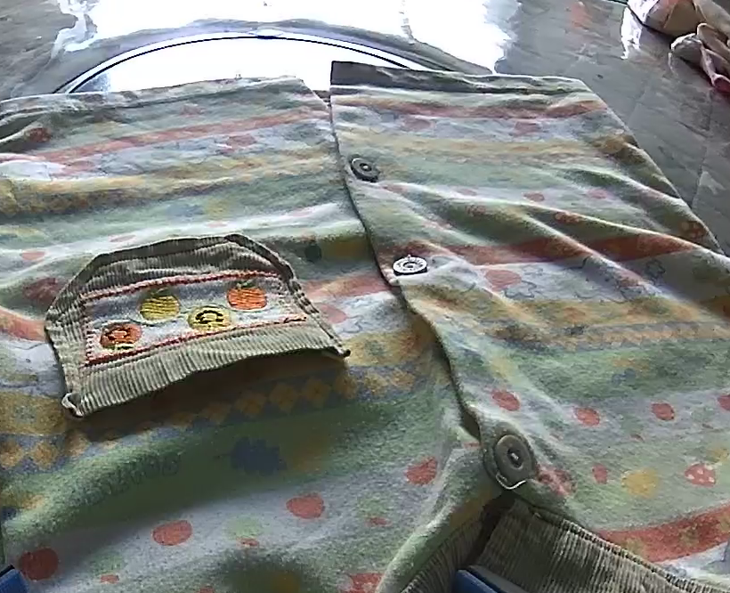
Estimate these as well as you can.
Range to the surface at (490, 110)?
14.2 inches

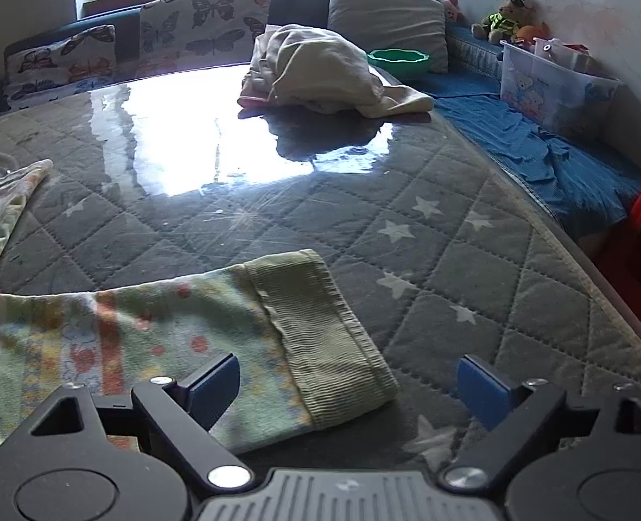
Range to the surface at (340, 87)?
14.8 inches

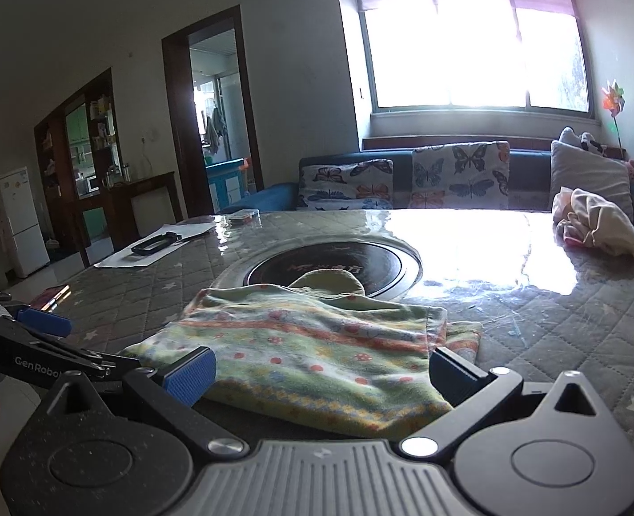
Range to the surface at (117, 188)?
99.2 inches

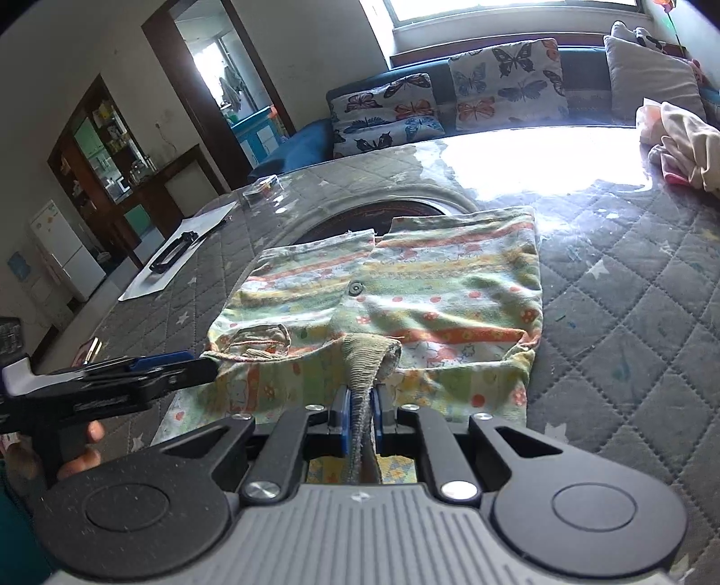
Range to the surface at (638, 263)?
8.2 inches

